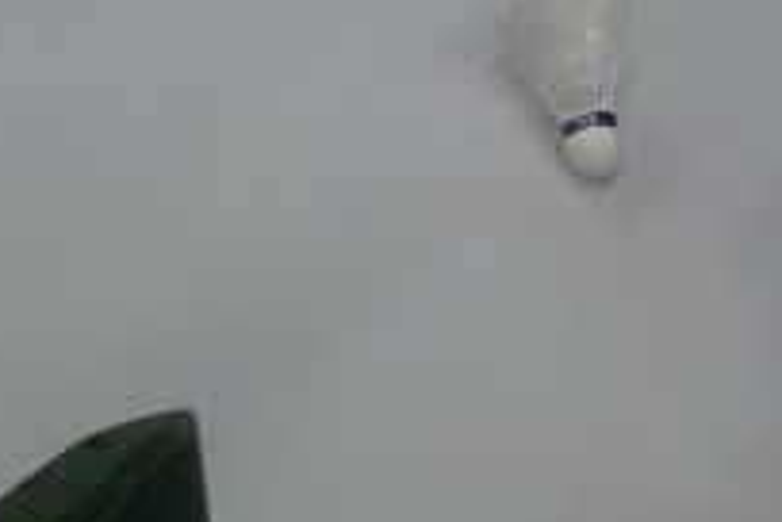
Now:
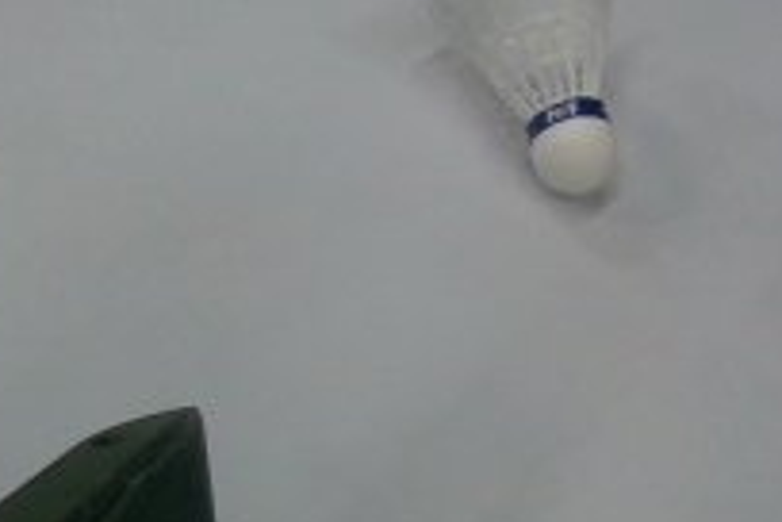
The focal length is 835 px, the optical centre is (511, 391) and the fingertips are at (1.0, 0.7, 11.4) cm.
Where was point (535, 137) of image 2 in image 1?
[566, 137]
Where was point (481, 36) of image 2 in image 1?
[534, 60]
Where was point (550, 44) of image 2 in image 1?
[581, 72]
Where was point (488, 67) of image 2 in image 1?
[537, 81]
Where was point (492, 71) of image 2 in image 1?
[540, 85]
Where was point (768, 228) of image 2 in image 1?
[722, 205]
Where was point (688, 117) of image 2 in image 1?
[674, 118]
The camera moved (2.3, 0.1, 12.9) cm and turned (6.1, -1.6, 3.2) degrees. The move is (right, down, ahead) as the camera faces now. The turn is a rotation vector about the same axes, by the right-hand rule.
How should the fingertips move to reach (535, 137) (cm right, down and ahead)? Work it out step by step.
In image 1: (566, 137)
Lens distortion: small
Without the rotation = (566, 137) rotated by (-6.1, 1.6, -3.2) degrees = (576, 228)
Shift in y = 228 - 137 = 91 px
Pixels from centre = 228 - 391 = -163 px
Depth = (focal length * move down - pixels from centre * move ahead) / shift = (835 * 0.1 - (-163) * 12.9) / 91 = (83.5 - (-2102.7)) / 91 = 2186.2 / 91 = 24.0 cm
Right of the camera = (x - centre x) * depth / focal length = (535 - 511) * 24.0 / 835 = 0.7 cm
Down from the camera = (y - centre y) * depth / focal length = (137 - 391) * 24.0 / 835 = -7.3 cm
Offset = (right, down, depth) - fingertips = (0.7, -7.3, 24.0) - (1.0, 0.7, 11.4) = (-0.3, -8.0, 12.6) cm
If I closed now, would that point be between the fingertips? no
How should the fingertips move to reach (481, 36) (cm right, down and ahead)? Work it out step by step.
In image 1: (534, 60)
Lens distortion: small
Without the rotation = (534, 60) rotated by (-6.1, 1.6, -3.2) degrees = (541, 157)
Shift in y = 157 - 36 = 121 px
Pixels from centre = 157 - 391 = -234 px
Depth = (focal length * move down - pixels from centre * move ahead) / shift = (835 * 0.1 - (-234) * 12.9) / 121 = (83.5 - (-3018.6)) / 121 = 3102.1 / 121 = 25.6 cm
Right of the camera = (x - centre x) * depth / focal length = (481 - 511) * 25.6 / 835 = -0.9 cm
Down from the camera = (y - centre y) * depth / focal length = (36 - 391) * 25.6 / 835 = -10.9 cm
Offset = (right, down, depth) - fingertips = (-0.9, -10.9, 25.6) - (1.0, 0.7, 11.4) = (-1.9, -11.6, 14.2) cm
If I closed now, would that point be between the fingertips? no
